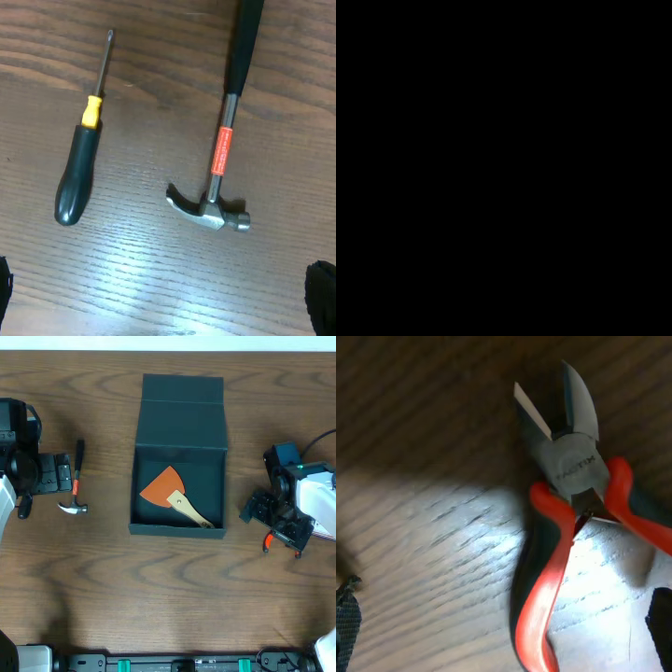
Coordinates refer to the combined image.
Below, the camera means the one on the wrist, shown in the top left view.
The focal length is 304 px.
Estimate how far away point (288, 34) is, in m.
0.227
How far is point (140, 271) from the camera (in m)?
0.249
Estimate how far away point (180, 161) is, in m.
0.239
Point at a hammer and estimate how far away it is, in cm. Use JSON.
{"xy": [217, 177], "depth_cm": 22.7}
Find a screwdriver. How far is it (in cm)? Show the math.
Position in the image: (82, 153)
Edge pixels: (65, 224), (113, 32)
Size in pixels = √((113 - 65)² + (224 - 32)²) = 198 px
Actual size ≈ 15.1 cm
Depth = focal length × actual size / size in pixels = 304 × 15.1 / 198 = 23.2 cm
